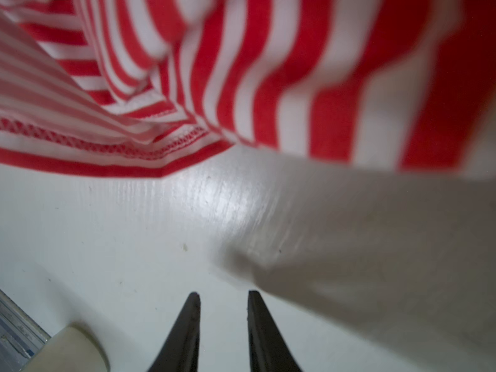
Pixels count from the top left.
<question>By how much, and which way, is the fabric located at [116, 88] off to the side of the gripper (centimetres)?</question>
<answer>3.4 centimetres left</answer>
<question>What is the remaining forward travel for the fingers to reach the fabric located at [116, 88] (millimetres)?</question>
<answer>around 15 millimetres</answer>
